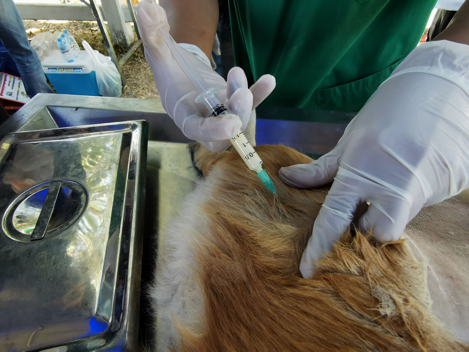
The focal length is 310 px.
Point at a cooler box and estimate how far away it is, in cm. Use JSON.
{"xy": [71, 74], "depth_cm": 175.1}
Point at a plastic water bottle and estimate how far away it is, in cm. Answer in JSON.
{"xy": [68, 46], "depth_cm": 172.1}
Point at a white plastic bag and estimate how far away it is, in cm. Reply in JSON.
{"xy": [105, 73], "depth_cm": 183.9}
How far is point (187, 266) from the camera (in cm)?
65.2
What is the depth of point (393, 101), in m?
0.654
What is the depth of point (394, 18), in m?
0.916
